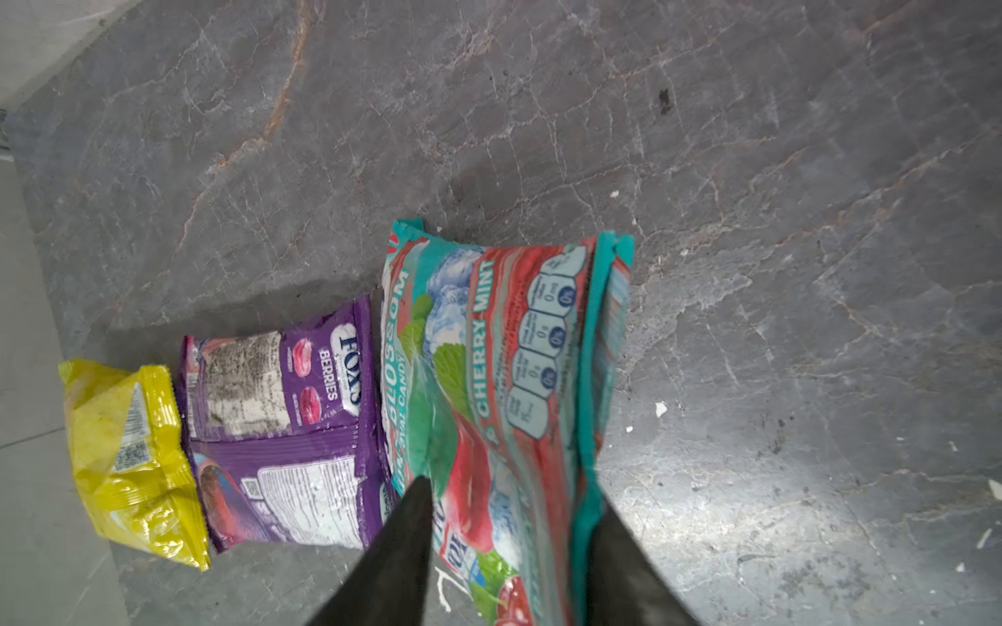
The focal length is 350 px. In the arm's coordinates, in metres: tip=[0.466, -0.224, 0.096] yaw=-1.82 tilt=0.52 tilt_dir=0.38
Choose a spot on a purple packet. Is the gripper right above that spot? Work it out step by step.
Purple packet: at (283, 429)
Where the gripper would land: (550, 398)
Offset right in the picture ≈ -0.135 m
Offset up in the picture ≈ -0.018 m
Picture right, in the arm's axes = (cos(yaw), sin(yaw)) = (cos(-1.82), sin(-1.82)) = (-0.247, -0.969)
Picture up, in the arm's axes = (-sin(yaw), cos(yaw)) = (0.969, -0.247)
Move = offset right × picture right + offset up × picture up = -0.135 × (-0.247, -0.969) + (-0.018) × (0.969, -0.247) = (0.016, 0.135) m
New position = tip + move = (0.466, -0.224) + (0.016, 0.135) = (0.482, -0.089) m
Length of the move = √(0.016² + 0.135²) = 0.136 m
Lined up (within 0.02 m)? 0.136 ≥ 0.02, so no
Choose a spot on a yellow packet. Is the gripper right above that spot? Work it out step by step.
Yellow packet: at (129, 460)
Where the gripper would land: (550, 398)
Offset right in the picture ≈ -0.247 m
Offset up in the picture ≈ -0.046 m
Picture right, in the arm's axes = (cos(yaw), sin(yaw)) = (cos(-1.82), sin(-1.82)) = (-0.247, -0.969)
Picture up, in the arm's axes = (-sin(yaw), cos(yaw)) = (0.969, -0.247)
Move = offset right × picture right + offset up × picture up = -0.247 × (-0.247, -0.969) + (-0.046) × (0.969, -0.247) = (0.016, 0.251) m
New position = tip + move = (0.466, -0.224) + (0.016, 0.251) = (0.482, 0.027) m
Length of the move = √(0.016² + 0.251²) = 0.252 m
Lined up (within 0.02 m)? 0.252 ≥ 0.02, so no
